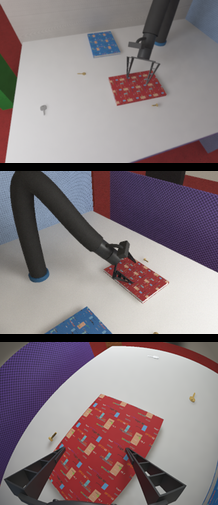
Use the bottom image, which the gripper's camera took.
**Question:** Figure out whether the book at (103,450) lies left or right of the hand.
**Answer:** Right.

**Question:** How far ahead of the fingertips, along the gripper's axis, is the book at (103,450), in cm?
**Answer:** It's 1.6 centimeters.

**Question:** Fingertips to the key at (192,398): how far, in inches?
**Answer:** Around 11.2 inches, I'd say.

